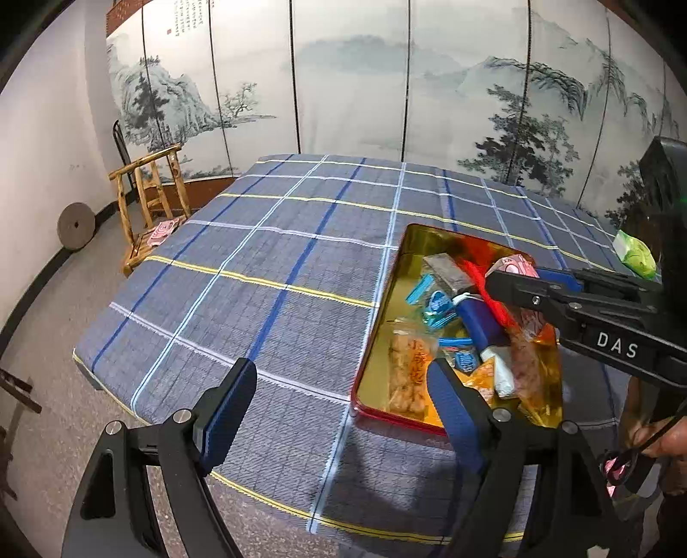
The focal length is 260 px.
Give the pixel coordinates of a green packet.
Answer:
[635,253]

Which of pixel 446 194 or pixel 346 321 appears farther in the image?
pixel 446 194

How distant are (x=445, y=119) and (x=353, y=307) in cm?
103.3

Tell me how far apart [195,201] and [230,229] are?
1.53 m

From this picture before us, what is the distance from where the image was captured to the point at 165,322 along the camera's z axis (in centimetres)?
26.8

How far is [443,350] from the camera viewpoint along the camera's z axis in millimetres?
226

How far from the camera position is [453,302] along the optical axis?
10.10 inches

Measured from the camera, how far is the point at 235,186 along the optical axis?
21.09 inches

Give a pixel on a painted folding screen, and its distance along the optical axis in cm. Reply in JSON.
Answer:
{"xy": [351, 86], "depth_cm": 87.2}

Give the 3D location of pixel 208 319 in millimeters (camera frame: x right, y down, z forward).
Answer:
(-151, 31, 273)

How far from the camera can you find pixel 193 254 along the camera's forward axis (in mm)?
359

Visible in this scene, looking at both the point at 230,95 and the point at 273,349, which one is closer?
the point at 273,349

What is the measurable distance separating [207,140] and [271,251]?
54.94 inches

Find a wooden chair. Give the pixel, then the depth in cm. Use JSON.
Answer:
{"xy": [150, 201], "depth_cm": 98.2}

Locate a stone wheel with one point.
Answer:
[76,226]

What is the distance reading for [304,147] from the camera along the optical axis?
3.744ft

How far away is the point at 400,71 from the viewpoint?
30.51 inches

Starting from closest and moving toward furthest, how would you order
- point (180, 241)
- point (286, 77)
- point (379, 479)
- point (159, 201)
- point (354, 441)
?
point (379, 479) → point (354, 441) → point (180, 241) → point (286, 77) → point (159, 201)

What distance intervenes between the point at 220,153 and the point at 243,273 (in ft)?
4.51

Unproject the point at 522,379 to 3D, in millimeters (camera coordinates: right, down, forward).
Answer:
(151, 73, 174)

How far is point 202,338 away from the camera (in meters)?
0.26
